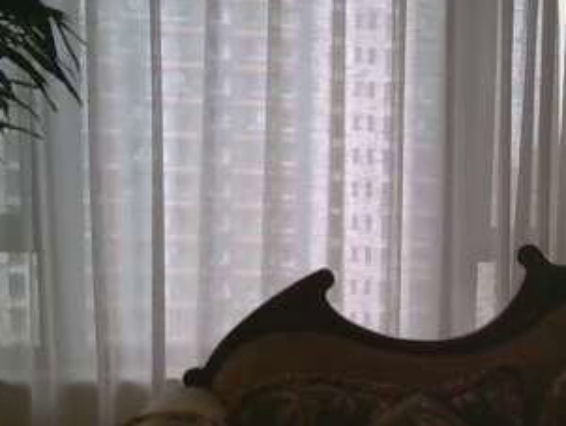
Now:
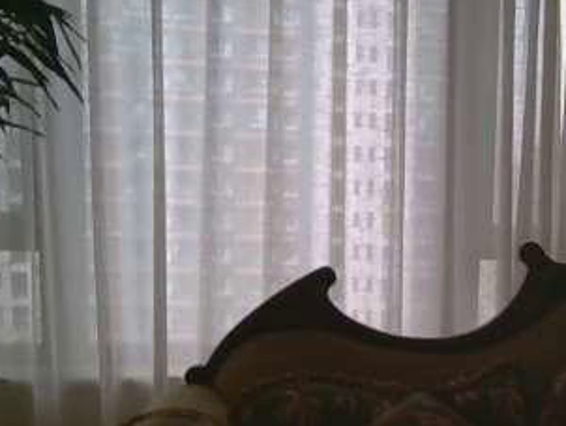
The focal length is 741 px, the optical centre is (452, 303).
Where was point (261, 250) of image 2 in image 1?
[259, 252]
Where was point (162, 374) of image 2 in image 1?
[160, 376]
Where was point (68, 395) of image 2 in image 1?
[66, 397]
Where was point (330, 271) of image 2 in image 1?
[329, 273]
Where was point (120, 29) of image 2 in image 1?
[119, 31]
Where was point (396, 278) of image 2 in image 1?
[394, 280]
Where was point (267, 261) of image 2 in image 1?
[265, 263]
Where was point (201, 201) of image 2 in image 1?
[199, 203]
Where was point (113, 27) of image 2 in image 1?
[111, 29]
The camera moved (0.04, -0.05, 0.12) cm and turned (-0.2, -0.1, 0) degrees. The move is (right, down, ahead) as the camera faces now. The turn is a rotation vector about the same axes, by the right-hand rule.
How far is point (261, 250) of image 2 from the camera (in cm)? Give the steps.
Same point in image 1: (259, 252)
Lens distortion: small
Without the rotation = (259, 252) rotated by (0.2, 0.1, 0) degrees = (260, 249)
Parallax in x = 260 − 261 = -1 px, too small to triangulate
Depth by eye ≈ 242.7 cm
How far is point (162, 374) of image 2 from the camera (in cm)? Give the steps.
Same point in image 1: (160, 376)
Lens distortion: small
Without the rotation = (160, 376) rotated by (0.2, 0.1, 0) degrees = (162, 373)
Parallax in y = 373 − 374 = -1 px, too small to triangulate
Depth by eye ≈ 239.8 cm
